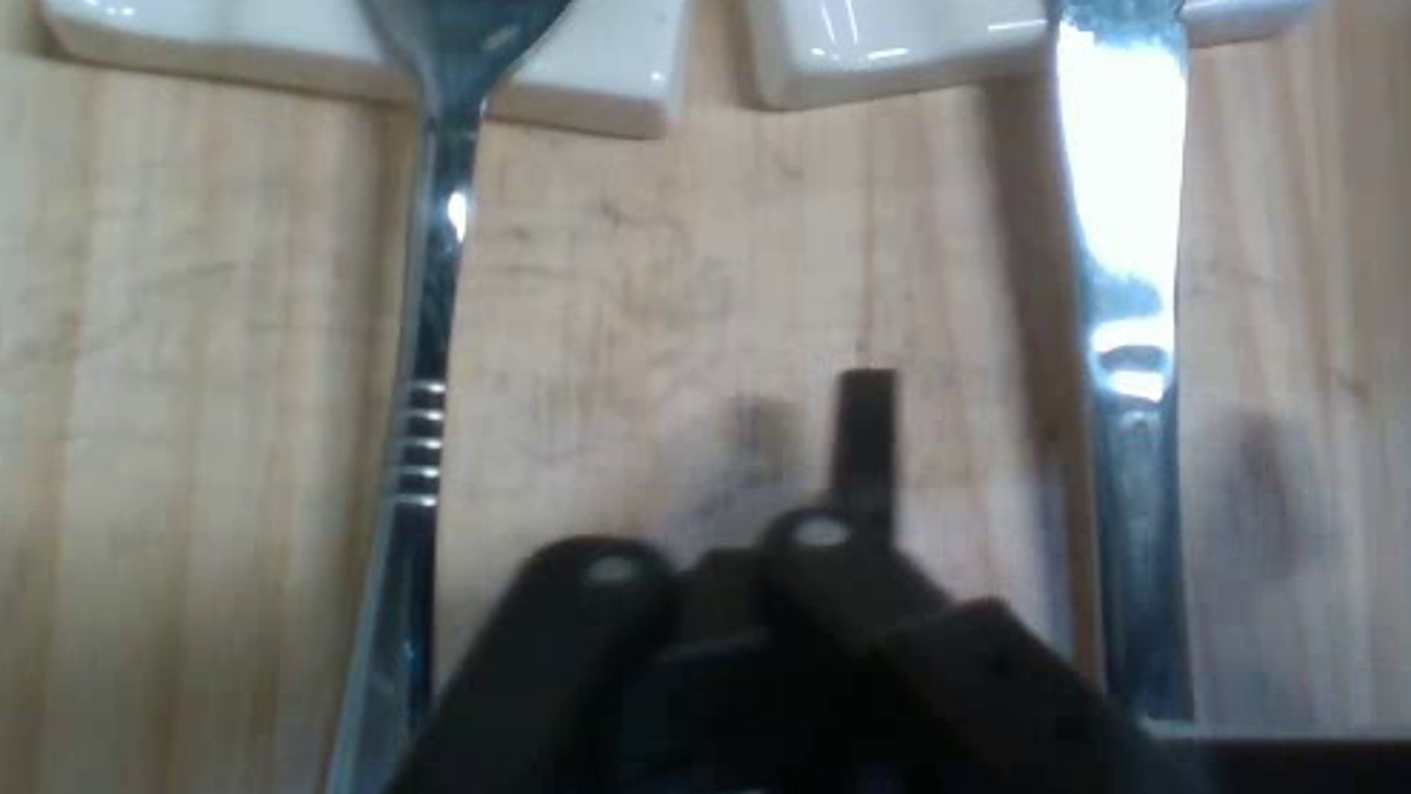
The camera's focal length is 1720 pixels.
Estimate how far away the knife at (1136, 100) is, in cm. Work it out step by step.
Actual size ≈ 1.6 cm
Endpoints: (1058, 103), (1184, 99)
Apparent size = √((1184 - 1058)² + (103 - 99)²) = 126 px
Distance = focal length × actual size / apparent size = 1720 × 1.6 / 126 = 21.8 cm
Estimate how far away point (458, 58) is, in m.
0.203
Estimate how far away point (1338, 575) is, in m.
0.224
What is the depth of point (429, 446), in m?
0.197
